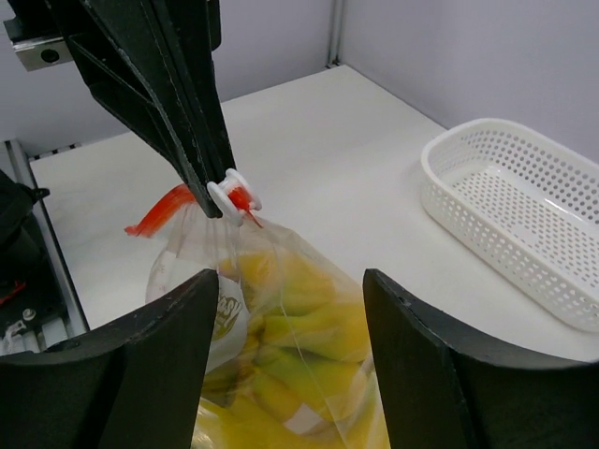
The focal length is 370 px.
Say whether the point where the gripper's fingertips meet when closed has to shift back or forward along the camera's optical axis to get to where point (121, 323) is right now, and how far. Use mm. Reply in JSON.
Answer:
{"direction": "back", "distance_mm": 59}

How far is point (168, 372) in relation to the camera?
0.298 ft

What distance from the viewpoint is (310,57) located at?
2.999 feet

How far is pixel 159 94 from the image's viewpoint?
107 mm

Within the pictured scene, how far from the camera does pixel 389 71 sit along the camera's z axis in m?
0.815

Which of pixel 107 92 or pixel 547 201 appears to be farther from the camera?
pixel 547 201

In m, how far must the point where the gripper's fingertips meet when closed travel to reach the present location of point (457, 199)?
0.401

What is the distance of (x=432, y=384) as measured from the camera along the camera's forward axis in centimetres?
7.7

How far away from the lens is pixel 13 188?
1.314 ft

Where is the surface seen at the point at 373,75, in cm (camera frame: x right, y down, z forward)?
(17.6, -35.9, 86.0)

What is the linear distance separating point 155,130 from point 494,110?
67.8 cm

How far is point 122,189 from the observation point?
0.584 meters

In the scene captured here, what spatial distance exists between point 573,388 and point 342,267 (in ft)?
1.514

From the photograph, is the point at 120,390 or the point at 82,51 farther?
the point at 82,51

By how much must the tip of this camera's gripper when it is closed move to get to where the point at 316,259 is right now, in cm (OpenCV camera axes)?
(2.7, 2.2, 33.2)

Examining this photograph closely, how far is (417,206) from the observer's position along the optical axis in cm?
58.8

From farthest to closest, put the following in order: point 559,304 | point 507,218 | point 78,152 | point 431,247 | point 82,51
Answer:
point 78,152, point 507,218, point 431,247, point 559,304, point 82,51

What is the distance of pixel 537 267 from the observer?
1.434 feet

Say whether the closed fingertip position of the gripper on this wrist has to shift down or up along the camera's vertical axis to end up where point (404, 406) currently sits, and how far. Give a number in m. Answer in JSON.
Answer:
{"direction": "down", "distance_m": 0.027}

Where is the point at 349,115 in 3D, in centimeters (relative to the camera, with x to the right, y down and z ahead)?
(10.3, -23.1, 75.3)

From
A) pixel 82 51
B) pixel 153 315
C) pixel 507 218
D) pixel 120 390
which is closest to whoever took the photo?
pixel 120 390

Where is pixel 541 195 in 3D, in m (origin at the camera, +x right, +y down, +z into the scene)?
(0.402, -0.053, 0.603)

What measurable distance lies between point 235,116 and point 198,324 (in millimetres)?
673

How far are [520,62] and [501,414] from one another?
2.264 feet

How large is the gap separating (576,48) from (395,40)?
0.344 m

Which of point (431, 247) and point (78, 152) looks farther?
point (78, 152)

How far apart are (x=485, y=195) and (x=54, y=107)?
76.9 centimetres
